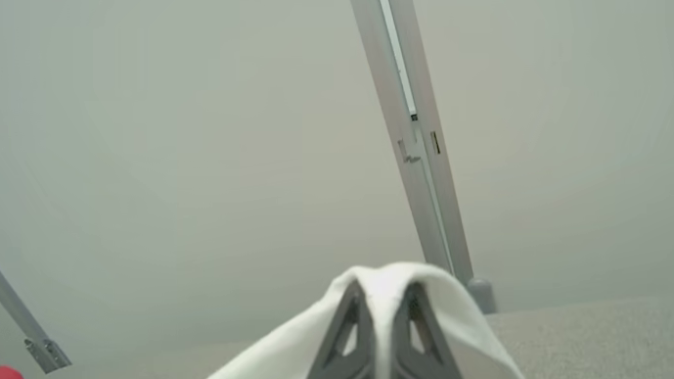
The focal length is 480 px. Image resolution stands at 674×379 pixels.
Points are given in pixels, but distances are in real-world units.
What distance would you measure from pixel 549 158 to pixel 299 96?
37.9cm

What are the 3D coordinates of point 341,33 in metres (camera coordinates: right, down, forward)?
(0.007, -0.215, 0.703)

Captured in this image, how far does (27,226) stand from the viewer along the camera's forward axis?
1023 mm

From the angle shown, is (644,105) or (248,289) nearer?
(644,105)

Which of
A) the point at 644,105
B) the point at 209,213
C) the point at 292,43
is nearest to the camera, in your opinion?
the point at 644,105

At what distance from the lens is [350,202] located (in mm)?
796

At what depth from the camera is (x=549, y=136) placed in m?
0.677

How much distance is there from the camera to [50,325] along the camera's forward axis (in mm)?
1132

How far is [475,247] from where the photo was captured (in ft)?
2.544

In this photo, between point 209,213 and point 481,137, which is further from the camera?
point 209,213

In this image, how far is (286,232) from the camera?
33.52 inches

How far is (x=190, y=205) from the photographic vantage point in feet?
2.901

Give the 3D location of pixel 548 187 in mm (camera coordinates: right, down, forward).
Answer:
(314, -3, 704)

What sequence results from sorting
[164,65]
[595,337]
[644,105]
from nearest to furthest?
1. [595,337]
2. [644,105]
3. [164,65]

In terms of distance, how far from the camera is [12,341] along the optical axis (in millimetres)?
1132

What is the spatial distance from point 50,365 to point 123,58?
815 mm

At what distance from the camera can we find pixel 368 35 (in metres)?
0.694

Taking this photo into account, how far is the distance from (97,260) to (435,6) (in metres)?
0.816

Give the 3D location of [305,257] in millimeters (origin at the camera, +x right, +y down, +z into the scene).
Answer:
(-57, 122, 860)

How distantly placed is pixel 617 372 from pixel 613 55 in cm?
42.3

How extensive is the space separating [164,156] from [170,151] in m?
0.016

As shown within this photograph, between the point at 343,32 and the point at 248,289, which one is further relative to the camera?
the point at 248,289

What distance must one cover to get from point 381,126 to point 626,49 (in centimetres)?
33.6
